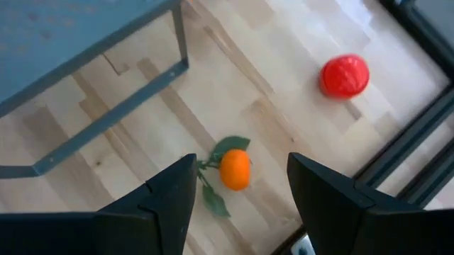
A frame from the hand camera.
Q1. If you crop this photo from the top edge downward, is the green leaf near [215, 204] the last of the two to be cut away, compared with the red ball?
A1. yes

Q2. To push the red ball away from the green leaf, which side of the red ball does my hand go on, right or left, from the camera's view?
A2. left

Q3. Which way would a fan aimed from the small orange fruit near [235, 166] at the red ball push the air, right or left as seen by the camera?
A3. right

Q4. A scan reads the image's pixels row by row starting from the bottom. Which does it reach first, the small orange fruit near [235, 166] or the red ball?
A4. the small orange fruit

